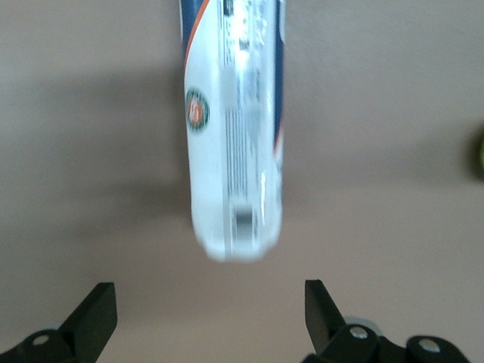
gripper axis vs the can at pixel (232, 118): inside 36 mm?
nope
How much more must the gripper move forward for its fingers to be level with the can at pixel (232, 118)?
Approximately 6.1 cm.
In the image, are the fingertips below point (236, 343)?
Nope.
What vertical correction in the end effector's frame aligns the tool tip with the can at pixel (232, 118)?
Up: 8.7 cm.
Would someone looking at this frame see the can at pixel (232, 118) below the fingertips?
Nope.
